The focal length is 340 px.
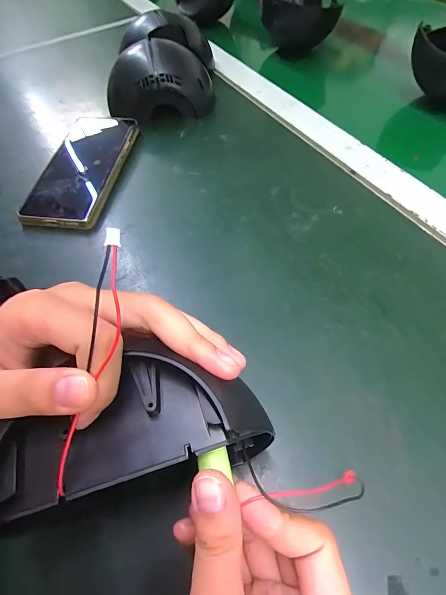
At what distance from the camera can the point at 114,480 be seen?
13.9 centimetres

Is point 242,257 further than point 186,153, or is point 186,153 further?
point 186,153

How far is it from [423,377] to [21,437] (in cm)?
23.3

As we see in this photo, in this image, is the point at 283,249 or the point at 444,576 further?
the point at 283,249

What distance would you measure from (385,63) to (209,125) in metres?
1.203

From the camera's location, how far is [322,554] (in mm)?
132

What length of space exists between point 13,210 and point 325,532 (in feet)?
1.181

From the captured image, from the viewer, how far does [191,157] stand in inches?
14.61

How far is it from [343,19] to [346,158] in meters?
1.020

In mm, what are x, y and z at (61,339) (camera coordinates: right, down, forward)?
(-64, 16, 133)

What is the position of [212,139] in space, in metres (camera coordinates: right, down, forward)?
(-0.011, -0.180, 0.387)

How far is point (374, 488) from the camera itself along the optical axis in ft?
0.636

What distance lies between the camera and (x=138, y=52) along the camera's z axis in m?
0.381

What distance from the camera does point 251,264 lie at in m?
0.291

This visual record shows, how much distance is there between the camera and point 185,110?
0.395 metres

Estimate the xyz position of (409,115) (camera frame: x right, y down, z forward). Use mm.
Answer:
(244, -238, 443)

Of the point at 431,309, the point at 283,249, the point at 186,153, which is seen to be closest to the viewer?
the point at 431,309

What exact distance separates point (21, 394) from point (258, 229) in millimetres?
238

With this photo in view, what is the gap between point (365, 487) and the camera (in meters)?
0.194

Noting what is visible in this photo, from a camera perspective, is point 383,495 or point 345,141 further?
point 345,141

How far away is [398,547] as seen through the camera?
17.9cm

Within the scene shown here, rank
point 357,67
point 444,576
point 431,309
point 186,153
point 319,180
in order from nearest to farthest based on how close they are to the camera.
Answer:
point 444,576
point 431,309
point 319,180
point 186,153
point 357,67

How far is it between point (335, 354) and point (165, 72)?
0.341 metres
